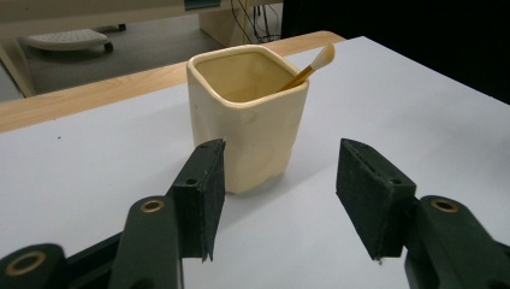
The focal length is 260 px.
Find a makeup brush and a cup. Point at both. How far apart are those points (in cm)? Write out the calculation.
Makeup brush: pixel (300, 80), depth: about 20.8 cm
Cup: pixel (247, 113), depth: about 17.9 cm
Offset across the image: about 5.1 cm
Depth offset = 20.8 - 17.9 = 2.9 cm
Distance = sqrt(offset across the image^2 + depth offset^2) = sqrt(5.1^2 + 2.9^2) = 5.9 cm
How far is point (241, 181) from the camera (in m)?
0.232
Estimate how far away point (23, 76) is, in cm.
115.9
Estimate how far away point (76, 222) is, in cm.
22.0
